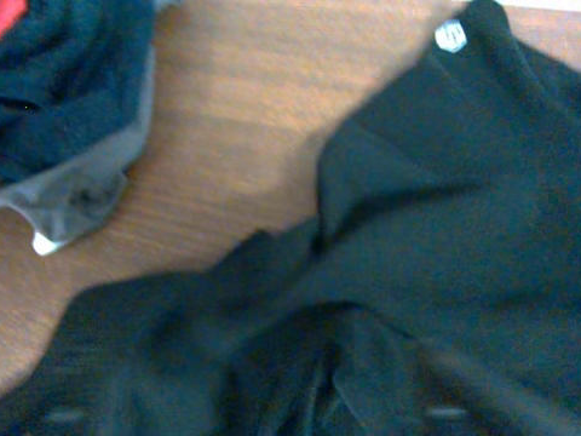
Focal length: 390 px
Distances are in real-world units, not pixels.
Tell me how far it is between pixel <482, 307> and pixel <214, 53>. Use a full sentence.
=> The distance of pixel <482, 307> from pixel <214, 53> is about 25.0 centimeters.
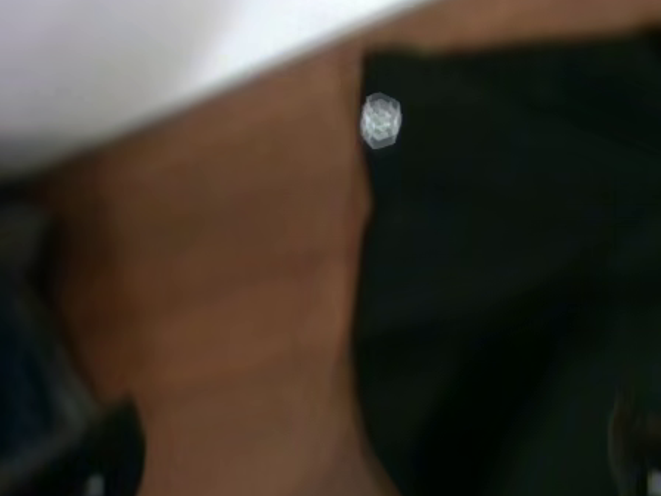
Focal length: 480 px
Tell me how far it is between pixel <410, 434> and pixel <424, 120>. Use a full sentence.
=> The distance of pixel <410, 434> from pixel <424, 120> is about 14.4 centimeters.
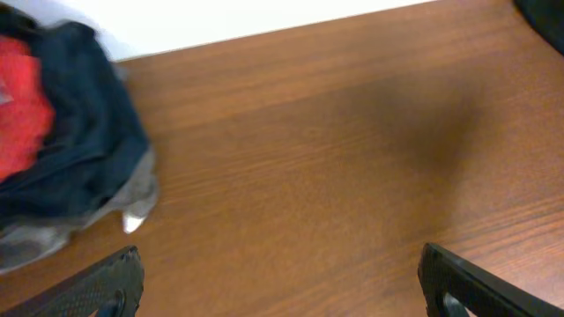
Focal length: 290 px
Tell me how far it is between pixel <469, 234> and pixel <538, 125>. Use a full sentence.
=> The distance of pixel <469, 234> from pixel <538, 125> is about 22.0 centimeters.
